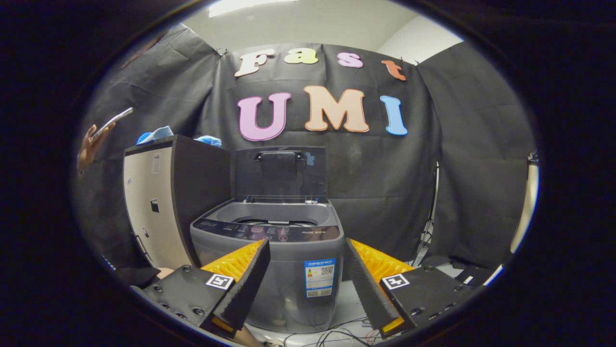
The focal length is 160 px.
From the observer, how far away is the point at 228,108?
715 millimetres

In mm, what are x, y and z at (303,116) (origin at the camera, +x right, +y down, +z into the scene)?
(-39, -351, 710)

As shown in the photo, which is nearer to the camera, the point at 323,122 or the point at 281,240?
the point at 281,240

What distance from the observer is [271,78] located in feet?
2.293

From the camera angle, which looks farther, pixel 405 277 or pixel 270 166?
pixel 270 166

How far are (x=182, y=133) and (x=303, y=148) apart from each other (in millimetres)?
680

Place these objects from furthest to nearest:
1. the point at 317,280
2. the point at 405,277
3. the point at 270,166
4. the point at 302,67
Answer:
the point at 302,67, the point at 270,166, the point at 317,280, the point at 405,277

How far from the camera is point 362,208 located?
2.489 feet

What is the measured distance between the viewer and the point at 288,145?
2.408 ft

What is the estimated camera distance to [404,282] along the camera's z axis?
0.197ft

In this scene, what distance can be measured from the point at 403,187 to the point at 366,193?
224mm

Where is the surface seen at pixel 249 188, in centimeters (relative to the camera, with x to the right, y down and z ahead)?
(-23.1, 3.7, 55.6)

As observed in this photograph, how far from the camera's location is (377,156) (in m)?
0.748

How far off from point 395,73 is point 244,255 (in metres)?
1.274

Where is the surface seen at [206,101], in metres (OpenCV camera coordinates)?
(-0.630, -0.536, 0.673)

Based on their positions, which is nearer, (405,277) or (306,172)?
(405,277)

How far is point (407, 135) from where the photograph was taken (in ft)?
2.454

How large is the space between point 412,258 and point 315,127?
3.830 feet

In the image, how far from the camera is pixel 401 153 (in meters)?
0.751

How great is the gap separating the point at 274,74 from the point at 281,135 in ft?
1.507

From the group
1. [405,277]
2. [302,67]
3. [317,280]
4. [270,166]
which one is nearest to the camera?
[405,277]

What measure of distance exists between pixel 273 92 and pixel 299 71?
22.3 cm

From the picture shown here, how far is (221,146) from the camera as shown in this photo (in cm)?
73.8
